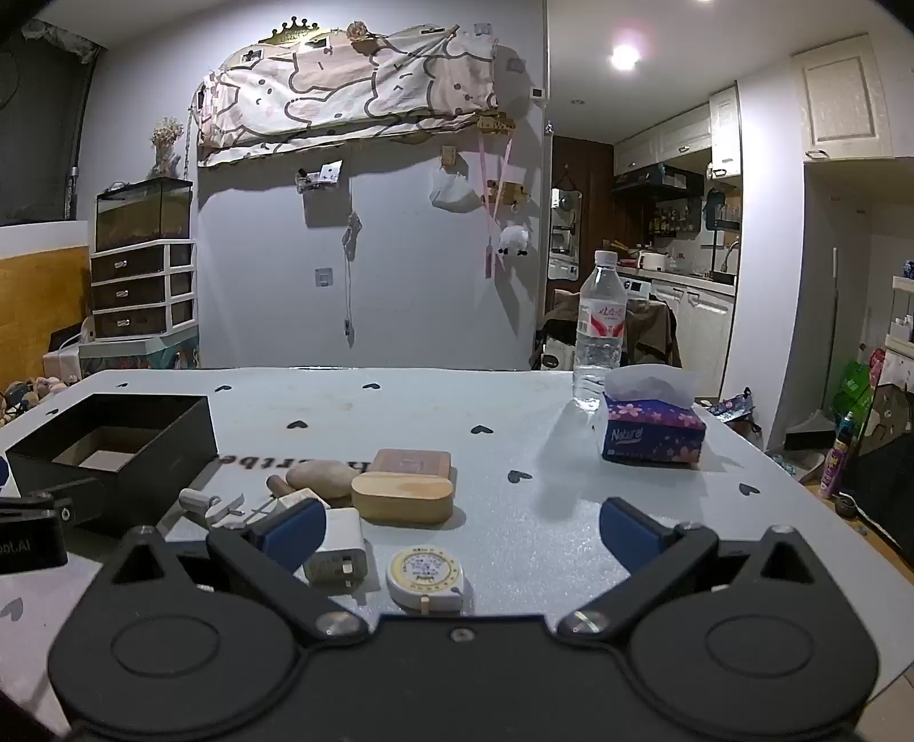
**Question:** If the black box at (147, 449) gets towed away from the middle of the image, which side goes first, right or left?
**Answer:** left

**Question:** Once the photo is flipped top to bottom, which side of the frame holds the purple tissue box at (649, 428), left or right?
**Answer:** right

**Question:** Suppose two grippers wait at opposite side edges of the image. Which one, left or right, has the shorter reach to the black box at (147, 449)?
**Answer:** left

